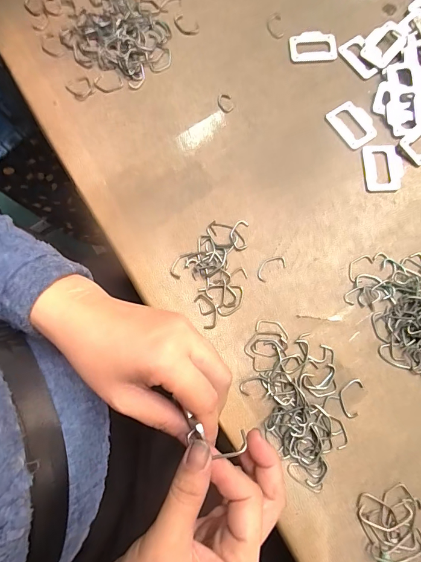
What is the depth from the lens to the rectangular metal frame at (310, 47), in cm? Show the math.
Opposite edges: (288, 48), (336, 45)
Actual size across the line of sight ≈ 5.5 cm
Size in pixels = √((336 − 288)² + (48 − 45)²) = 48 px
Focal length ≈ 340 px
Depth = focal length × actual size ÷ size in pixels = 340 × 5.5 ÷ 48 = 39.0 cm
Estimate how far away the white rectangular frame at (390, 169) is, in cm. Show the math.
Opposite edges: (382, 145), (382, 192)
Actual size across the line of sight ≈ 4.9 cm
Size in pixels = 192 − 145 = 47 px
Depth = focal length × actual size ÷ size in pixels = 340 × 4.9 ÷ 47 = 35.4 cm
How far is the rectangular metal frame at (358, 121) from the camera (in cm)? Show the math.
Opposite edges: (337, 106), (367, 143)
Actual size across the line of sight ≈ 5.0 cm
Size in pixels = √((367 − 337)² + (143 − 106)²) = 48 px
Depth = focal length × actual size ÷ size in pixels = 340 × 5.0 ÷ 48 = 35.4 cm
